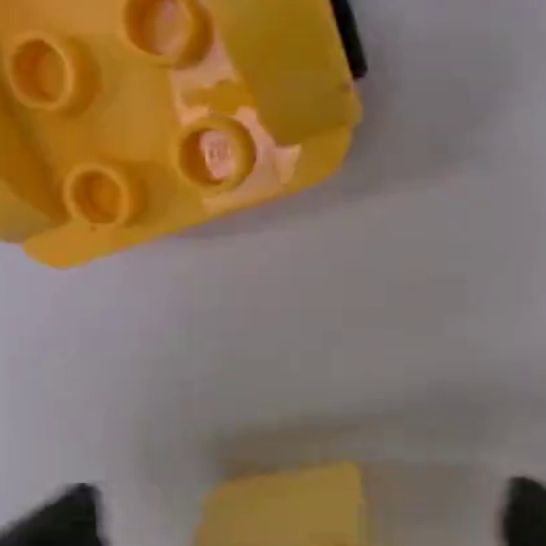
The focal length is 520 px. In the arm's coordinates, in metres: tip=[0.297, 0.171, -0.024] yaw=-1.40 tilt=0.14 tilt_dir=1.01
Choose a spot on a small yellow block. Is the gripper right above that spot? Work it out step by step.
Small yellow block: pixel (285, 544)
Going straight down, the gripper lands at: (304, 509)
Offset right in the image ≈ -0.002 m
Offset up in the image ≈ -0.003 m
Image right, in the arm's axes = (cos(yaw), sin(yaw)) = (cos(-1.40), sin(-1.40)) = (0.170, -0.985)
Image up, in the arm's axes = (-sin(yaw), cos(yaw)) = (0.985, 0.170)
Move = offset right × image right + offset up × image up = -0.002 × (0.170, -0.985) + (-0.003) × (0.985, 0.170) = (-0.003, 0.001) m
Target = tip + move = (0.297, 0.171) + (-0.003, 0.001) = (0.294, 0.172) m
Distance to move = √((-0.003)² + 0.001²) = 0.003 m
Lined up (within 0.02 m)? 0.003 < 0.02, so yes
